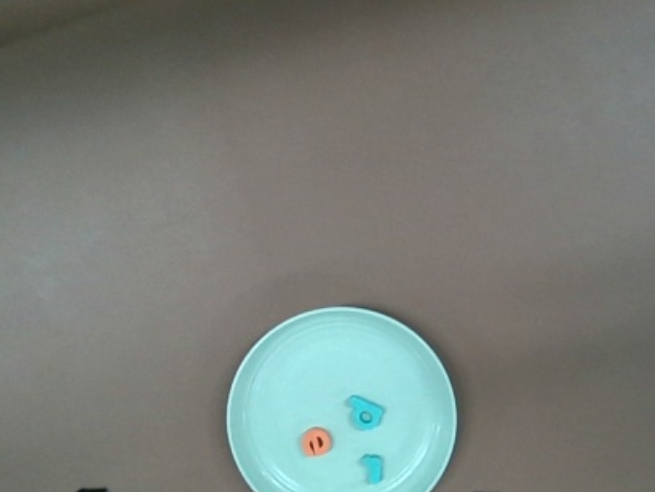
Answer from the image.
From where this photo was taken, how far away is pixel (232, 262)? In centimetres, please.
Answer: 55.3
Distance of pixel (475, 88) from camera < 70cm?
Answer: yep
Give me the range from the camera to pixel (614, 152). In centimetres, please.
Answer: 53.3
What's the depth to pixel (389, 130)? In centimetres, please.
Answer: 54.4
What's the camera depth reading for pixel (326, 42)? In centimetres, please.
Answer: 54.6
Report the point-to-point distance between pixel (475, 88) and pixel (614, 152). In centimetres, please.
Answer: 13.2
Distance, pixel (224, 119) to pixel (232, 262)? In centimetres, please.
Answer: 12.7
